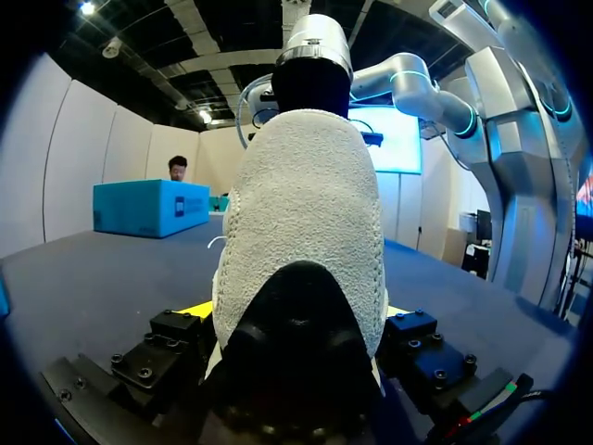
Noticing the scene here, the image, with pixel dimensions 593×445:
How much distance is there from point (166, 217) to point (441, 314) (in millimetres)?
548

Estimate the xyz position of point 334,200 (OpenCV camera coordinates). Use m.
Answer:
(0.014, -0.009, 0.066)

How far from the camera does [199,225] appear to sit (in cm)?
61.3

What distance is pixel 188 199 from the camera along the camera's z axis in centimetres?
53.7

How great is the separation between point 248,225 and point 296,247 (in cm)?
1.8

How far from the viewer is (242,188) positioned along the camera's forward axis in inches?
2.82

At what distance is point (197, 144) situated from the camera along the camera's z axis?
2.533 m

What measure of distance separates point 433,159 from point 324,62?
3115 mm

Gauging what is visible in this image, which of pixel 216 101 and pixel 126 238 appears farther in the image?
pixel 216 101

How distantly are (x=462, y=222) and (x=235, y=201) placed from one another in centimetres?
323.0

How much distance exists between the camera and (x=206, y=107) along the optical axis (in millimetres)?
3829

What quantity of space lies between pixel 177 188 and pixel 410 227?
2.546 m

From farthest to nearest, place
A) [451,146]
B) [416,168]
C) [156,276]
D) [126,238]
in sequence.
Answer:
[416,168], [451,146], [126,238], [156,276]

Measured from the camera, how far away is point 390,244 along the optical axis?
0.506 metres

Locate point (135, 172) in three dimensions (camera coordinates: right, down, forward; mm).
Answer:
(-1974, -673, 1767)

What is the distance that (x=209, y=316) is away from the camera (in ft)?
0.265

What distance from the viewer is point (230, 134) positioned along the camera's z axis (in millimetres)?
2428

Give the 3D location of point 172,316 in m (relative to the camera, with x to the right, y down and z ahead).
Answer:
(-0.053, 0.039, 0.066)

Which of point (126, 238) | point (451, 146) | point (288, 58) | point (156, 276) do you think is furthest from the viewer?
point (451, 146)

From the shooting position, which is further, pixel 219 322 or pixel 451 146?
pixel 451 146

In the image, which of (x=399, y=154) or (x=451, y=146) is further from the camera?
(x=399, y=154)

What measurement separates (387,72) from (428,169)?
8.542 feet

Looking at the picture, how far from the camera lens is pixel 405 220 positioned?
223.1 centimetres
